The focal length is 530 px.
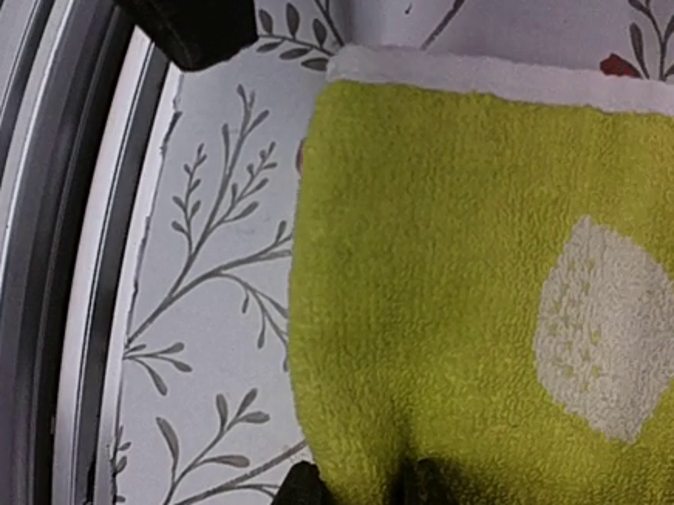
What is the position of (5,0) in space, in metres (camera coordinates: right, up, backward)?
(-0.115, 0.084, -0.142)

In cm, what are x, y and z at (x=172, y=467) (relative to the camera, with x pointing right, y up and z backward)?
(-4.0, -5.2, -11.7)

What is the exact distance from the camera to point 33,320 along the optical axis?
0.478 feet

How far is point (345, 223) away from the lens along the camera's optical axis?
0.322 ft

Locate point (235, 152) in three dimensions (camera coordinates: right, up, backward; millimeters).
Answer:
(-23, 22, -116)

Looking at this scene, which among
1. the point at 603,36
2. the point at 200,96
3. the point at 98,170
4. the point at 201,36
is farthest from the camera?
the point at 98,170

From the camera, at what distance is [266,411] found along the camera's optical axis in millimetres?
111

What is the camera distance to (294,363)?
3.85 inches

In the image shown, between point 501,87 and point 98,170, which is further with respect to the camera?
point 98,170

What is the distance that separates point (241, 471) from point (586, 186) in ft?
0.313

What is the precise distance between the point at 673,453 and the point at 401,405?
0.183 feet

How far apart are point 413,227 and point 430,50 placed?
0.040 m

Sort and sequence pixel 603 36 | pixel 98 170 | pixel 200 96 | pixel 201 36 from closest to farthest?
pixel 201 36 < pixel 603 36 < pixel 200 96 < pixel 98 170

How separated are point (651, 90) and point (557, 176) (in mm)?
29

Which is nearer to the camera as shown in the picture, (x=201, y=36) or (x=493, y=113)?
(x=201, y=36)

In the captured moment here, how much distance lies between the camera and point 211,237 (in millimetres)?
116

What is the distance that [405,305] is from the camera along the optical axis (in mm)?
96

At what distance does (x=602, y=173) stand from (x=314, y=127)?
0.189ft

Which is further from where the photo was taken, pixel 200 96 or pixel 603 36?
pixel 200 96

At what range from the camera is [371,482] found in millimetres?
91

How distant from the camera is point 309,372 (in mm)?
96

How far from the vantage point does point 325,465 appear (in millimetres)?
93

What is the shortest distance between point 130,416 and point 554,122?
0.117 meters
